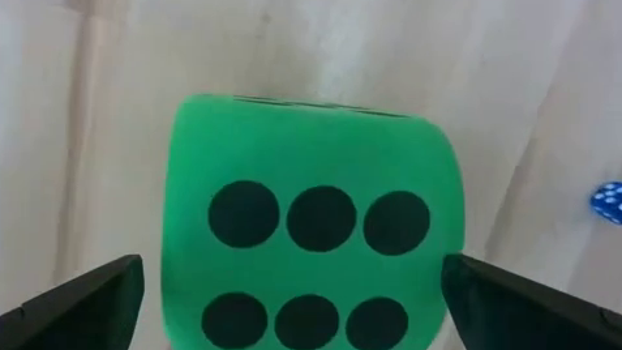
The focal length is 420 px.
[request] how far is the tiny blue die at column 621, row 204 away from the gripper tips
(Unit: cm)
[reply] roughly 16.2 centimetres
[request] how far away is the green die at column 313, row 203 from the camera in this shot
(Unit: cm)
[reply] roughly 10.0 centimetres
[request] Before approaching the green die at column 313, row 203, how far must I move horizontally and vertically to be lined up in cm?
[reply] right: 0.3 centimetres / up: 2.0 centimetres
